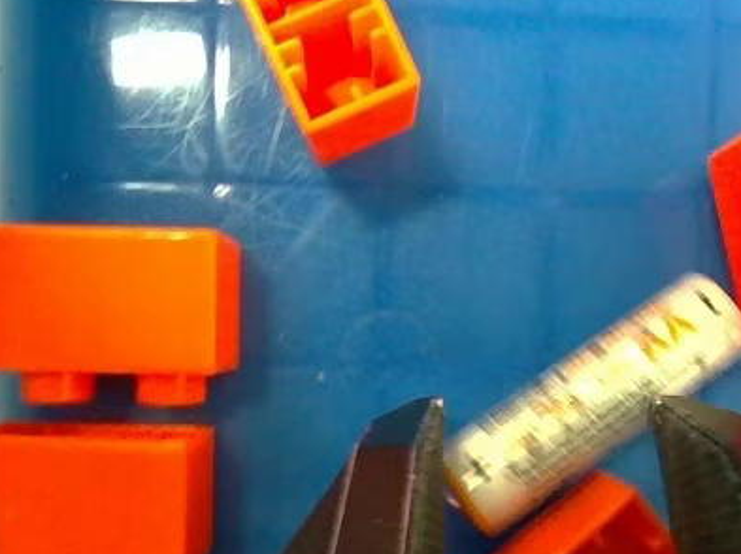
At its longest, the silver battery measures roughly 2 inches.
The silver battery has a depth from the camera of 4 inches.
